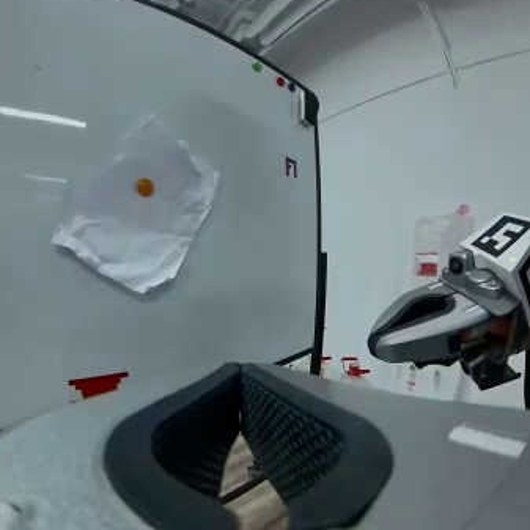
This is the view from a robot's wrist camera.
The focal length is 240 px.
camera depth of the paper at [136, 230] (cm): 39.7
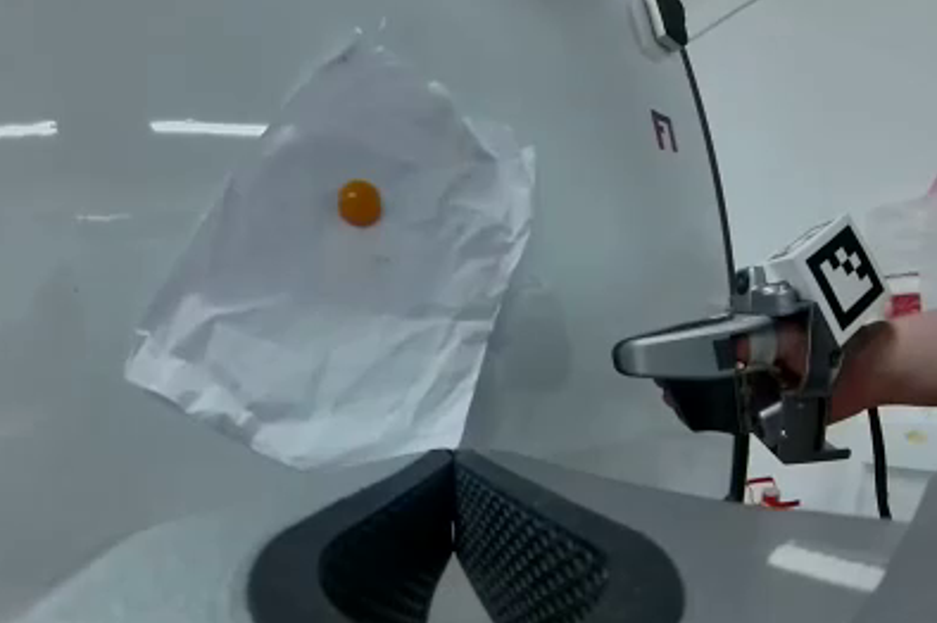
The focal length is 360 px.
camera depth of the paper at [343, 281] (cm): 23.8
